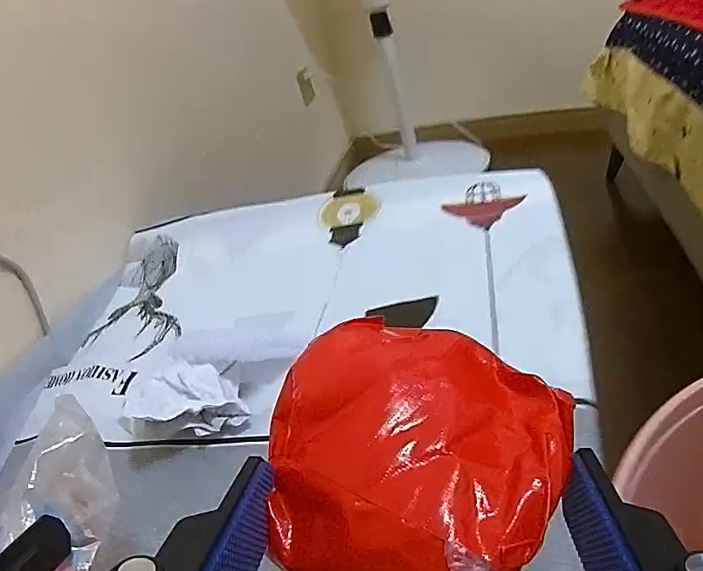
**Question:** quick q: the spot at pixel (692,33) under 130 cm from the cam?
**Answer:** yes

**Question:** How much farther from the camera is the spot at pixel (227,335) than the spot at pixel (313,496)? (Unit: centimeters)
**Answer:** 28.5 cm

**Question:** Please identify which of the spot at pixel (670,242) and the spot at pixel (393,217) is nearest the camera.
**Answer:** the spot at pixel (393,217)

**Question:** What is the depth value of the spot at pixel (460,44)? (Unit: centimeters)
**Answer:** 139.3 cm

